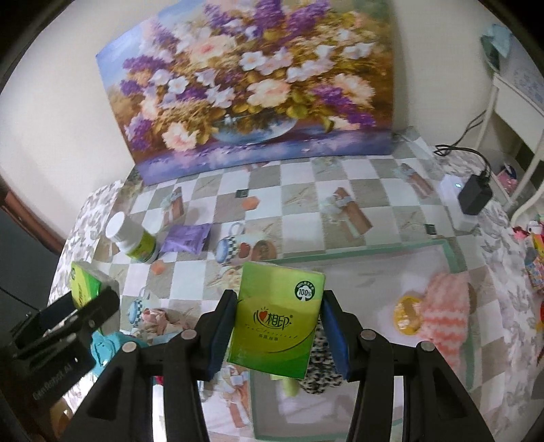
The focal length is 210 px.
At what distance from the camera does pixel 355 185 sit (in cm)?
34.6

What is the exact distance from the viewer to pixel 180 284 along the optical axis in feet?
1.02

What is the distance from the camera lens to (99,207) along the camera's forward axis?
0.48 meters

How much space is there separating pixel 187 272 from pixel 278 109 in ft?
1.09

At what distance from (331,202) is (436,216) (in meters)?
0.20

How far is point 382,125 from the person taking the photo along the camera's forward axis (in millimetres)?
337

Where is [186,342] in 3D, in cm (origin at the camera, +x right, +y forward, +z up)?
(-3.7, 7.4, -4.3)

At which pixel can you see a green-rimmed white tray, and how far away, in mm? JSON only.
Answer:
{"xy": [452, 258], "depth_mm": 223}

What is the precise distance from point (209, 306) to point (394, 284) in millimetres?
265

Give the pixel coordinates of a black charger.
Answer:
(474, 197)

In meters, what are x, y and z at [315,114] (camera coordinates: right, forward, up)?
(0.074, 0.338, 0.237)

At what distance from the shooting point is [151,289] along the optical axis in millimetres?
312

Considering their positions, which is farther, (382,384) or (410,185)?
(410,185)

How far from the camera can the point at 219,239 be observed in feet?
1.11

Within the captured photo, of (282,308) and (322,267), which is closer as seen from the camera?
(282,308)

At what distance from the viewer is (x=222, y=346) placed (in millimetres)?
88

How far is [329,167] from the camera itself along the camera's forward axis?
0.38 m

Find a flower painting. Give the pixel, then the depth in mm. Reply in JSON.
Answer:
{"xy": [255, 85], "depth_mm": 300}

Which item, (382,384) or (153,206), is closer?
(382,384)

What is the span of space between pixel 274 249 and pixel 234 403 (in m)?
0.23
